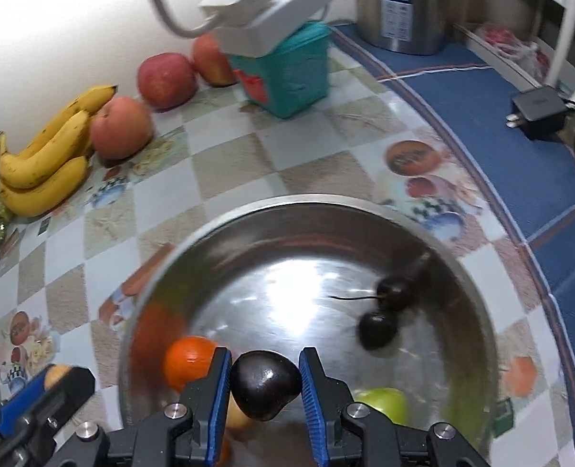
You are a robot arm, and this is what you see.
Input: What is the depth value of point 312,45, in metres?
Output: Somewhere near 0.217m.
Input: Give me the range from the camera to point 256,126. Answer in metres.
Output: Its depth is about 0.275m.
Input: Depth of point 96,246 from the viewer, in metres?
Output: Point 96,246 sits about 0.239m away.
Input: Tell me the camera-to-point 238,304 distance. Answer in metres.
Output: Somewhere near 0.195m.
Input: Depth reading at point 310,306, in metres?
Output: I'd say 0.188m.
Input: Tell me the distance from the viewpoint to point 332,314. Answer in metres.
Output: 0.184m or so.
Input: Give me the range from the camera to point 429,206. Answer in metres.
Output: It's 0.208m away.
